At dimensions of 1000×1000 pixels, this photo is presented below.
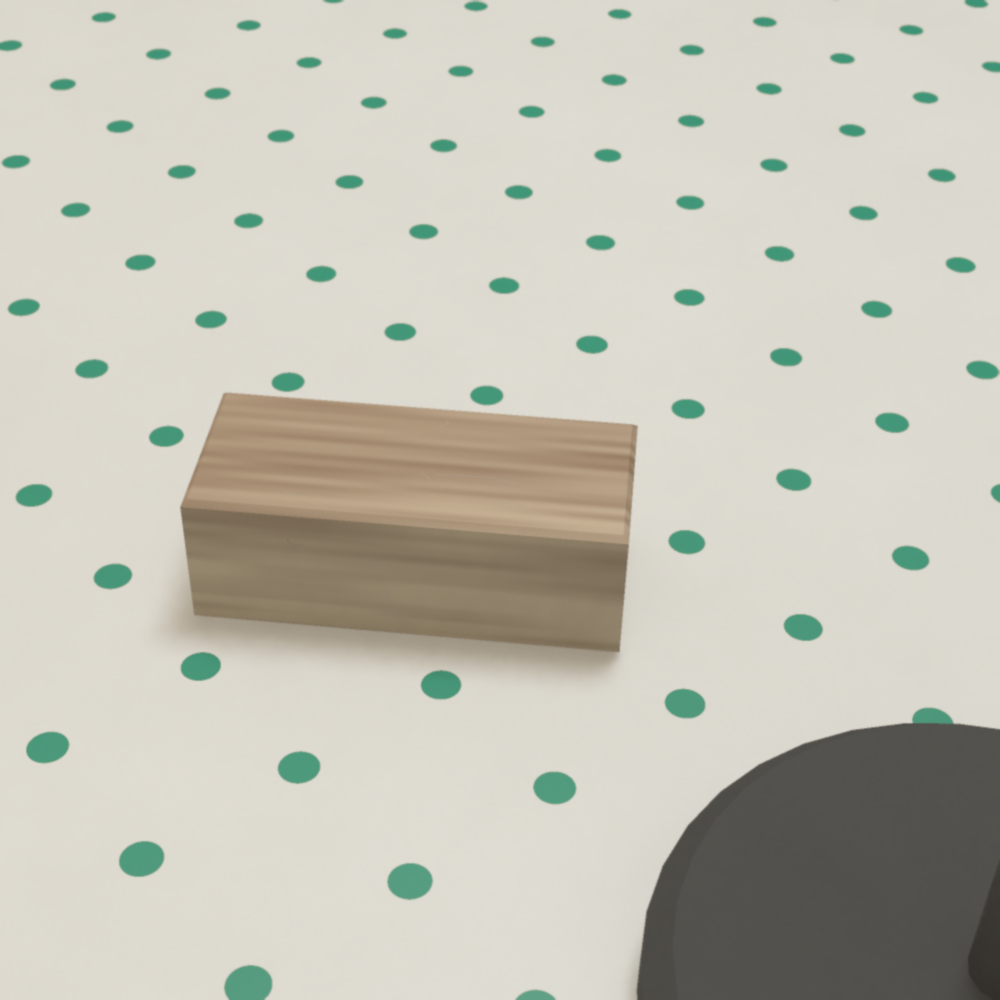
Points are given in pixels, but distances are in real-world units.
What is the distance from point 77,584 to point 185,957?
0.101m

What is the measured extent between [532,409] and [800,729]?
11.6 cm

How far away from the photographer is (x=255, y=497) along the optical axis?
35.0cm

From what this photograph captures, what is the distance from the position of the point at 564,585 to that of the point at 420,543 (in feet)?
0.099

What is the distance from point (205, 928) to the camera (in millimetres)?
309

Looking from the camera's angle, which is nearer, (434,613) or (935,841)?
(935,841)

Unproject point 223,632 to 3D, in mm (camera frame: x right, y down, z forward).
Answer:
(-58, 28, 366)

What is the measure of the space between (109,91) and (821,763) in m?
0.343

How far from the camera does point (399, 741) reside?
1.128 ft

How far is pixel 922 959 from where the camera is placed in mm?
285

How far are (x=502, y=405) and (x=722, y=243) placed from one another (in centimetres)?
9.8

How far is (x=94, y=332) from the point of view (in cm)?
44.9

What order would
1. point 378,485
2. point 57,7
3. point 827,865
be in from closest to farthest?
point 827,865 < point 378,485 < point 57,7

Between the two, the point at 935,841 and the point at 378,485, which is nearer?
the point at 935,841

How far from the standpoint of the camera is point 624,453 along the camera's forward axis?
1.189ft

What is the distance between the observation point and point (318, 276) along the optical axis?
0.471m

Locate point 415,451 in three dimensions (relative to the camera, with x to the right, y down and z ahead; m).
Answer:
(-0.017, -0.010, 0.362)

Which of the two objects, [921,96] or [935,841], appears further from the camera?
[921,96]

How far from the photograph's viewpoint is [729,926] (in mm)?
290

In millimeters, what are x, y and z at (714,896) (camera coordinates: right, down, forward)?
(36, 67, 294)

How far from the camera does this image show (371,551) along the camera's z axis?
1.152ft

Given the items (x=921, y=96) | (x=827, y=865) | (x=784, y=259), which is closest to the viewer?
(x=827, y=865)

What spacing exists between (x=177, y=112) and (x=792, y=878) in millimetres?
339
